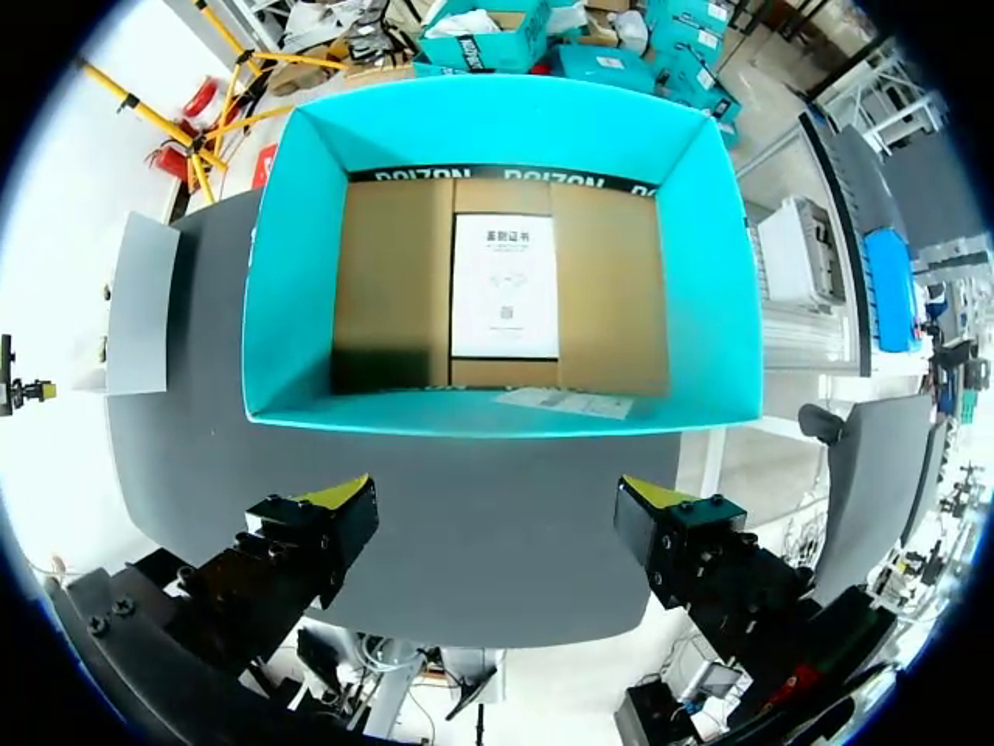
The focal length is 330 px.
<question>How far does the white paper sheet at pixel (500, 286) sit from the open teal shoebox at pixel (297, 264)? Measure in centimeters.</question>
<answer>Approximately 21.1 cm.</answer>
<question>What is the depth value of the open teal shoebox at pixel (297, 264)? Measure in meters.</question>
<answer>Approximately 0.253 m.</answer>
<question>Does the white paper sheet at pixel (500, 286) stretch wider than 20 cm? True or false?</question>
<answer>False.</answer>
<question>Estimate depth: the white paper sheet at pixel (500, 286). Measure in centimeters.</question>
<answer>Approximately 34.5 cm.</answer>
